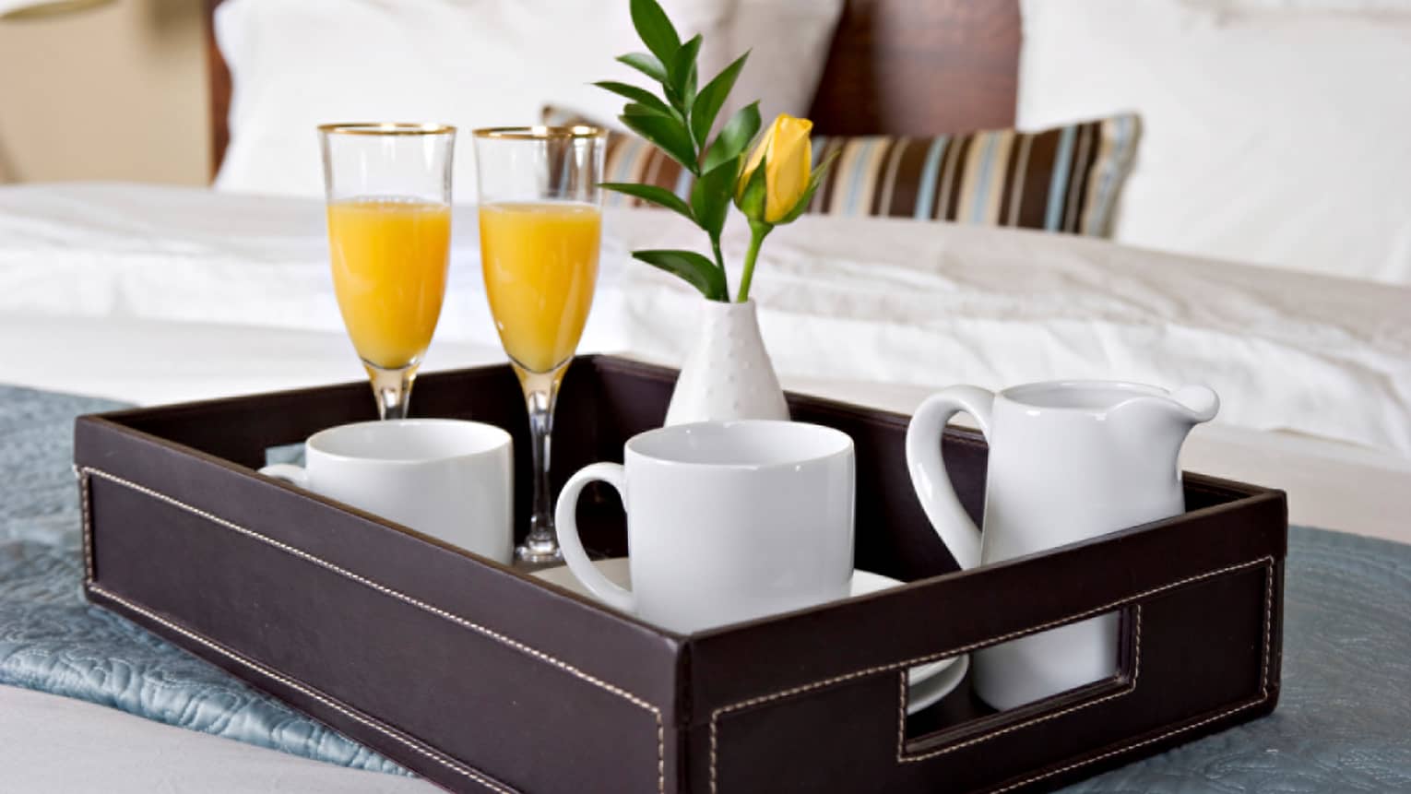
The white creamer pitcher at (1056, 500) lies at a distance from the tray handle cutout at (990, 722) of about 10.2 cm.
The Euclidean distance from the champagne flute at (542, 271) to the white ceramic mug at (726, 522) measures 29.4 cm.
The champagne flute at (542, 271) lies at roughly 113.1 cm from the camera.
